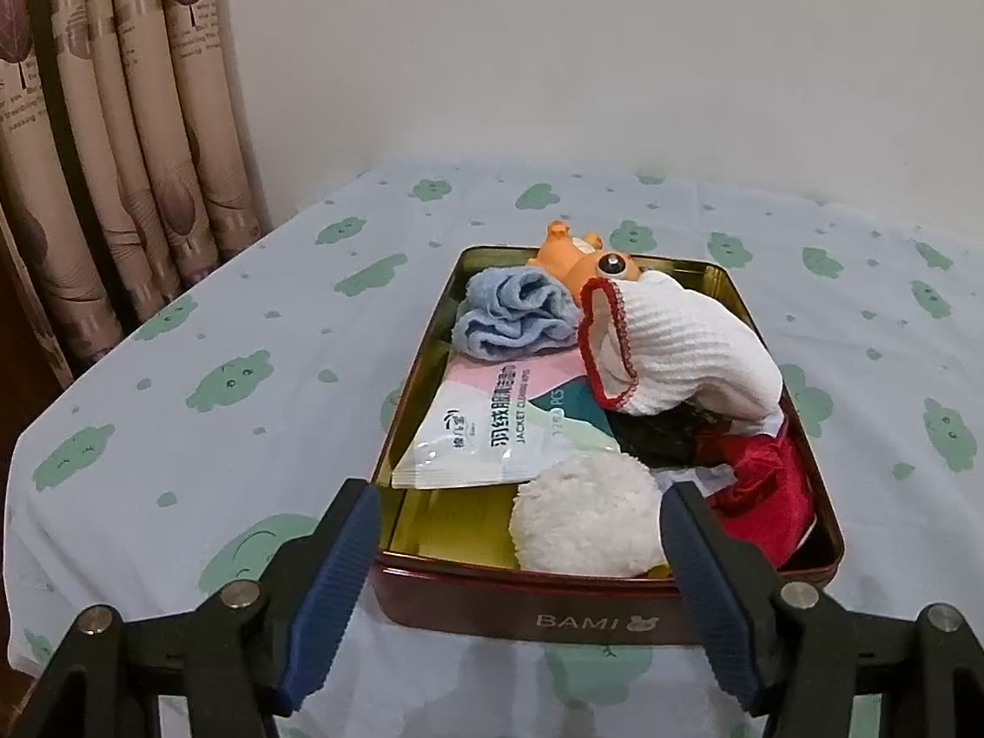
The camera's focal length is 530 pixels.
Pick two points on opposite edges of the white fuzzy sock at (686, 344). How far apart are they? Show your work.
True span ~ 8.3 cm
Edge pixels: (584, 340), (764, 348)
Span in the image = sqrt((764 - 584)**2 + (348 - 340)**2) = 180 px
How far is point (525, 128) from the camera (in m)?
0.632
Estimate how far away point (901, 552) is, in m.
0.202
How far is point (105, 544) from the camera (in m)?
0.202
